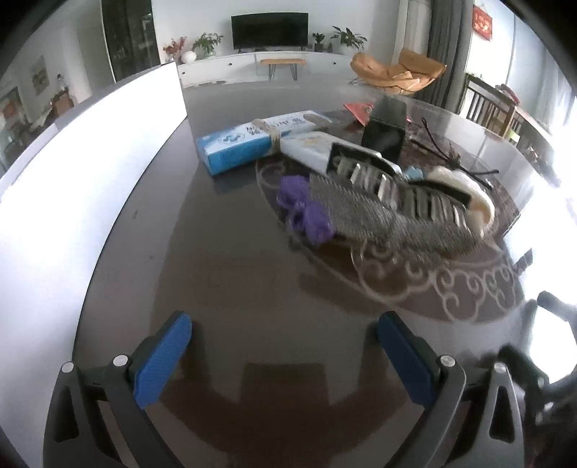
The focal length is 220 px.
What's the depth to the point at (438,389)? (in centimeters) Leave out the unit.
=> 5.1
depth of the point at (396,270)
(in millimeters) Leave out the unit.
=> 141
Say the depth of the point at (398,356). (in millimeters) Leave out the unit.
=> 85
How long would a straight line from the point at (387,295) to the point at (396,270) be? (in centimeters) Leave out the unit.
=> 2.1
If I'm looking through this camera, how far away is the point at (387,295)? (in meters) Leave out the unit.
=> 0.131
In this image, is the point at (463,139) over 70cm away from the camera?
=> No.
